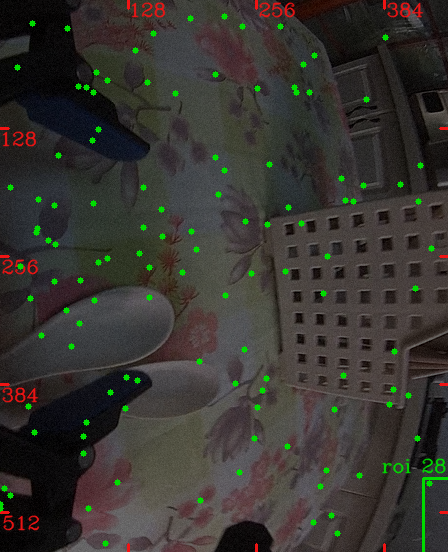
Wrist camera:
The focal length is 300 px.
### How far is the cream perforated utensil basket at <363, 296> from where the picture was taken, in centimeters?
about 18.5 cm

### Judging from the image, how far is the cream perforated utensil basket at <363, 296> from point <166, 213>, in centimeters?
about 13.7 cm

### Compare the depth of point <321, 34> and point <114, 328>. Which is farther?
point <321, 34>

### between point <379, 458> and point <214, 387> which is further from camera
point <379, 458>

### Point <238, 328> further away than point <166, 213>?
yes

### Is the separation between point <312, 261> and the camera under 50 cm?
yes

